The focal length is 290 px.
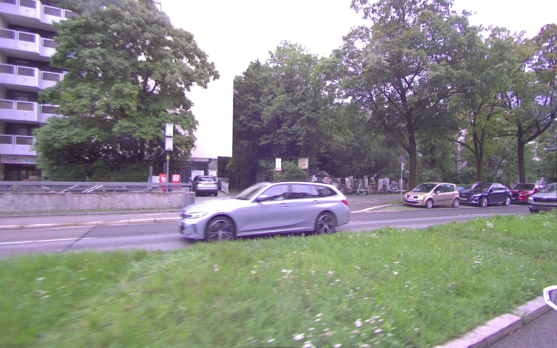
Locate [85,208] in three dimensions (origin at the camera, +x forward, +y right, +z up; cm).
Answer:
(1173, -801, -130)

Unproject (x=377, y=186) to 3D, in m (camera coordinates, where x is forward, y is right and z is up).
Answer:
(30.72, 10.40, -1.08)

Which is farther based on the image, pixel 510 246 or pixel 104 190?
pixel 104 190

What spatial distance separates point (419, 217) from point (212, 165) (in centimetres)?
2165

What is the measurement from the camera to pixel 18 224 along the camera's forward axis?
9.13 meters

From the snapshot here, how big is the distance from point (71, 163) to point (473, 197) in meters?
27.0

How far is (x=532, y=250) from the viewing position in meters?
5.57

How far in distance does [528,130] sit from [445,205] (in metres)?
19.4

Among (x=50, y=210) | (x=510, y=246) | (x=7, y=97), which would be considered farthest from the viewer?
(x=7, y=97)

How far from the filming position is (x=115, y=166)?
20.7 m

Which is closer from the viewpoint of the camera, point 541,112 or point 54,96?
point 54,96

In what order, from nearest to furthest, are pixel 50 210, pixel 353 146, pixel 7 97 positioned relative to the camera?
pixel 50 210, pixel 7 97, pixel 353 146

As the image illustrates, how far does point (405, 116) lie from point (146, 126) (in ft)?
58.3

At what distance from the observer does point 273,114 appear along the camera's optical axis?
26.9 m

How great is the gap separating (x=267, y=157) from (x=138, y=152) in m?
12.2

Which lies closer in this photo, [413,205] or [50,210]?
[50,210]

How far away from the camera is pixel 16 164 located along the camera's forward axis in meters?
27.8

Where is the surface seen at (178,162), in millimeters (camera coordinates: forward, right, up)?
(21449, -7695, 976)

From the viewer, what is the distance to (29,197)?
11133mm

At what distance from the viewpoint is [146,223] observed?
9689 mm

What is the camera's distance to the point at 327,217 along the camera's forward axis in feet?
25.2

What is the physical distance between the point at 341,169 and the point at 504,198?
1972 centimetres

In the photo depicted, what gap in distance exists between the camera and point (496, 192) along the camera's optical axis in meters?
20.7
